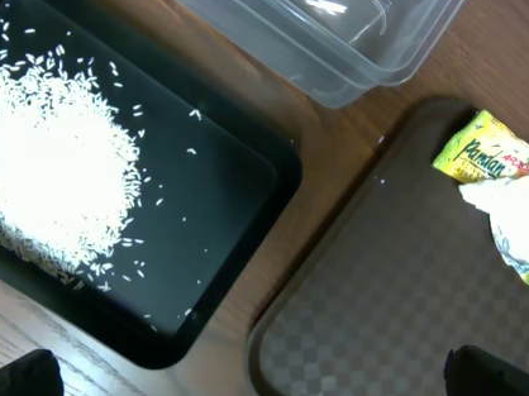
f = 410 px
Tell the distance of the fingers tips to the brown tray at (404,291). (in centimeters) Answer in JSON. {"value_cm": 27.7}
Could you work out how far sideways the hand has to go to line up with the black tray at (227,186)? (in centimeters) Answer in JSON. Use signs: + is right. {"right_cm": -1.9}
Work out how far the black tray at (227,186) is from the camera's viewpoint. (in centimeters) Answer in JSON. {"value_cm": 32.5}
